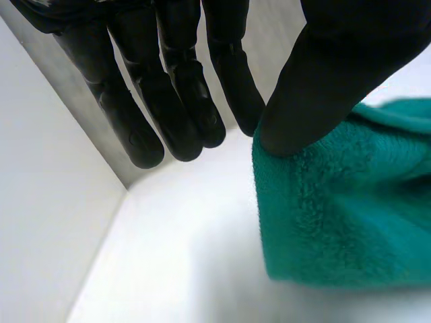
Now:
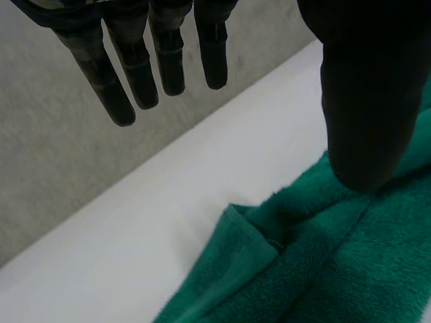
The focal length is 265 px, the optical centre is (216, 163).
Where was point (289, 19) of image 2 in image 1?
out of view
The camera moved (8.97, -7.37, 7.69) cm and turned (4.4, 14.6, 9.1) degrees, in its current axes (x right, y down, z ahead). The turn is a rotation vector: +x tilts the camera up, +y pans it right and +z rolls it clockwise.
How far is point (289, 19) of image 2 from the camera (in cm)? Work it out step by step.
In image 1: out of view, so can't triangulate
Estimated depth ≈ 73.6 cm
